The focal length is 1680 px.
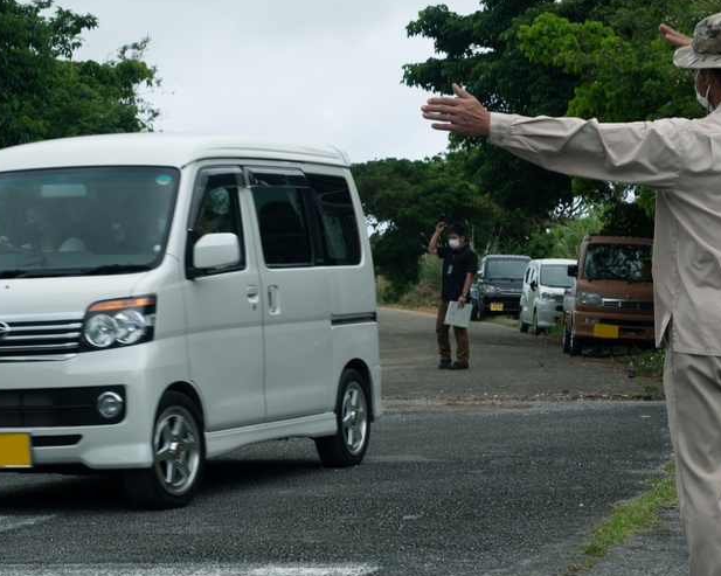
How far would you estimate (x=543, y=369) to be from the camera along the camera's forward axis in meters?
22.2

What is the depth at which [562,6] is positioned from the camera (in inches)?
1356

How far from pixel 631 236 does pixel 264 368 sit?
66.3 feet

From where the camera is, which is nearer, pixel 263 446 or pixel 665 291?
pixel 665 291

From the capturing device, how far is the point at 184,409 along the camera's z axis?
8.95 m

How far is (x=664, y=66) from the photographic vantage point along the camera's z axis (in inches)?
928

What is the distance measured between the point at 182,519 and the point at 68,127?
25.2m

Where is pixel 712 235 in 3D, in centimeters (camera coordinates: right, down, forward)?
(107, -16, 508)

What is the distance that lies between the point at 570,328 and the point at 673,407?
2158cm

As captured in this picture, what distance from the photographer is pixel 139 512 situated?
28.5 ft

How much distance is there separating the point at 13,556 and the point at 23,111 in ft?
61.7

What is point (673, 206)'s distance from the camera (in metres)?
5.16

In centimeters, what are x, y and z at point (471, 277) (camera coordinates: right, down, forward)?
(142, -13, 2142)

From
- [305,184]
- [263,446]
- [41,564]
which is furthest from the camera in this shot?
[263,446]

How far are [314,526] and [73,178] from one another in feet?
8.86

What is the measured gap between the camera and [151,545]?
7.48 m

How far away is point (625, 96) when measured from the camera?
25.2 metres

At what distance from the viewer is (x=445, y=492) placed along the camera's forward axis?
9222mm

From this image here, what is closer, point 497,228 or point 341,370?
point 341,370

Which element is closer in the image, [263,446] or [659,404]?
[263,446]

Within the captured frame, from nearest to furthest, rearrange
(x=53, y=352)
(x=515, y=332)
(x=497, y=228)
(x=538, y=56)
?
(x=53, y=352) < (x=538, y=56) < (x=515, y=332) < (x=497, y=228)

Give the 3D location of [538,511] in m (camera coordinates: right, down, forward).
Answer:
(0.89, 1.11, 8.36)

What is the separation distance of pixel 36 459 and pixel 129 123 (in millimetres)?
37056
